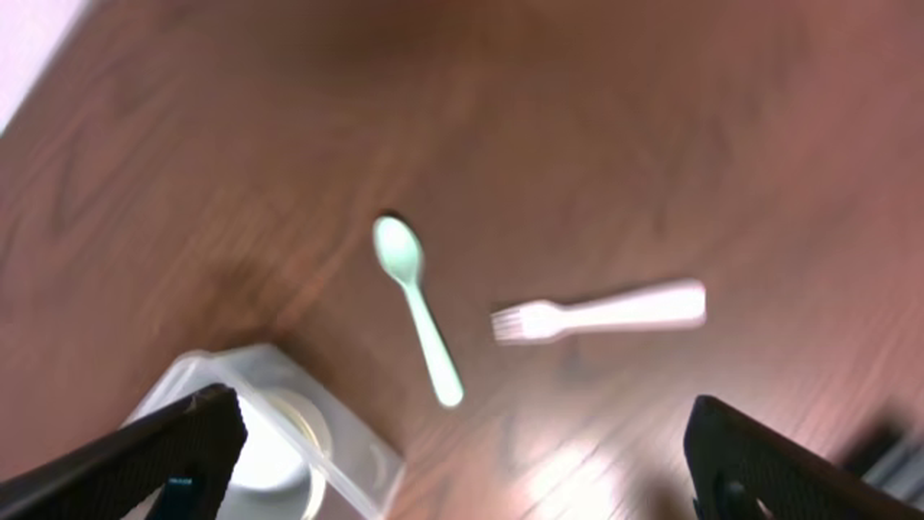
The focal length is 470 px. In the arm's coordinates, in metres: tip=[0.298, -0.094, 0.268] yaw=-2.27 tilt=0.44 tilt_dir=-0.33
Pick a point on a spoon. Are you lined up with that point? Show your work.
Spoon: at (399, 252)
Going straight down, the gripper lands at: (519, 295)
Gap right in the picture ≈ -0.096 m
Gap up in the picture ≈ 0.034 m
Picture right, in the arm's axes = (cos(yaw), sin(yaw)) = (cos(-2.27), sin(-2.27)) = (-0.644, -0.765)
Picture up, in the arm's axes = (-sin(yaw), cos(yaw)) = (0.765, -0.644)
Move = gap right × picture right + gap up × picture up = -0.096 × (-0.644, -0.765) + 0.034 × (0.765, -0.644) = (0.088, 0.052) m
Goal = tip + move = (0.298, -0.094) + (0.088, 0.052) = (0.386, -0.042) m
Length of the move = √(0.088² + 0.052²) = 0.102 m
Lined up (within 0.02 m)? 0.102 ≥ 0.02, so no
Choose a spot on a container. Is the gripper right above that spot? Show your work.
Container: at (319, 470)
Going straight down, the gripper lands at: (519, 295)
Gap right in the picture ≈ -0.125 m
Gap up in the picture ≈ -0.109 m
Picture right, in the arm's axes = (cos(yaw), sin(yaw)) = (cos(-2.27), sin(-2.27)) = (-0.644, -0.765)
Picture up, in the arm's axes = (-sin(yaw), cos(yaw)) = (0.765, -0.644)
Move = gap right × picture right + gap up × picture up = -0.125 × (-0.644, -0.765) + (-0.109) × (0.765, -0.644) = (-0.003, 0.166) m
Goal = tip + move = (0.298, -0.094) + (-0.003, 0.166) = (0.295, 0.072) m
Length of the move = √((-0.003)² + 0.166²) = 0.166 m
Lined up (within 0.02 m)? 0.166 ≥ 0.02, so no
